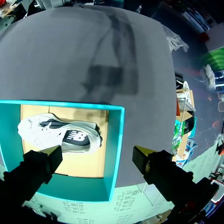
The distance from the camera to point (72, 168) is 12.5 in.
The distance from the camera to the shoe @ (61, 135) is 8.5 in.
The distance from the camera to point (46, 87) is 11.6 in.
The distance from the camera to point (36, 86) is 11.2 in.
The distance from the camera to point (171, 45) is 54.4 in.
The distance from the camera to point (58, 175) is 11.7 in.
